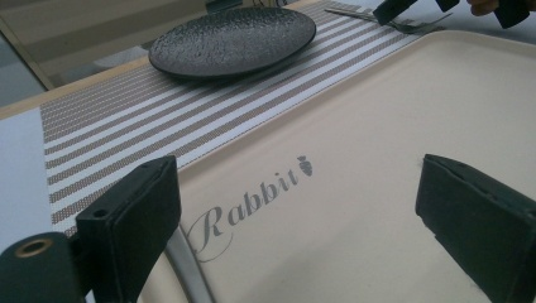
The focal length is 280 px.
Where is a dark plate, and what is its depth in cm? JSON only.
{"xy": [233, 42], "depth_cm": 35.8}
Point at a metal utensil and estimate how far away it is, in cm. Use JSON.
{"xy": [410, 29], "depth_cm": 34.7}
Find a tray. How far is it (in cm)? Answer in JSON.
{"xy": [335, 243], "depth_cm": 15.3}
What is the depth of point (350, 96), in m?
0.251
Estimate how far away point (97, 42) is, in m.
1.190
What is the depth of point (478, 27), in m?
0.331
